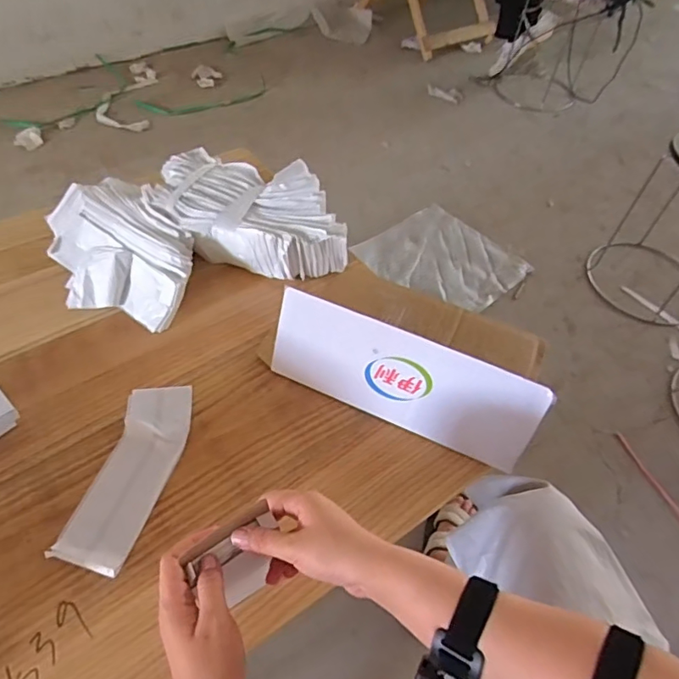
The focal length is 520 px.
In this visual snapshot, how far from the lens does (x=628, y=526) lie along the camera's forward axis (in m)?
1.070

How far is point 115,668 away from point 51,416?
298 mm

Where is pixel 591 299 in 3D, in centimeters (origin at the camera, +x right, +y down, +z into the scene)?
(73.5, -11.6, 151.4)

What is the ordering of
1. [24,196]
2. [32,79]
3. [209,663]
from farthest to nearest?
[32,79]
[24,196]
[209,663]

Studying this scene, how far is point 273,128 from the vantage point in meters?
1.993

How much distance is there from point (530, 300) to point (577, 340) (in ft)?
0.588

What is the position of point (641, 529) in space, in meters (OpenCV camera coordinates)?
(0.621, 0.391, 1.065)

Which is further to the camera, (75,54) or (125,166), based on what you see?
(75,54)

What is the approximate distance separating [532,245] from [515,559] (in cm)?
131.1

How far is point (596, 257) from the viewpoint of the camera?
157.3cm

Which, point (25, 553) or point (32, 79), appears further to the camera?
point (32, 79)

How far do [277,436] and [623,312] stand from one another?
124.7 centimetres

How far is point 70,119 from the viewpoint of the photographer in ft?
6.391

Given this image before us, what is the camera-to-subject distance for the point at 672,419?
1.256 meters

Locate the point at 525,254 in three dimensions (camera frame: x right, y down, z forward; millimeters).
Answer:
(585, -267, 1634)

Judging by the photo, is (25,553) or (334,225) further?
(334,225)

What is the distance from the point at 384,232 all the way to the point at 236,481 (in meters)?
1.184

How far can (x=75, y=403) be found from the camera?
650mm

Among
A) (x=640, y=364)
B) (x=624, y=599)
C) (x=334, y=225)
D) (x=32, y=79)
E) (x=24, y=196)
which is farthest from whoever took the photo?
(x=32, y=79)

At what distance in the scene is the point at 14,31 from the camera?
2.005m

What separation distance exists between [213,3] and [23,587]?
2564 mm

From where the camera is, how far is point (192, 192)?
0.806 metres

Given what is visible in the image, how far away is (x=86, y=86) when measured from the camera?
82.95 inches
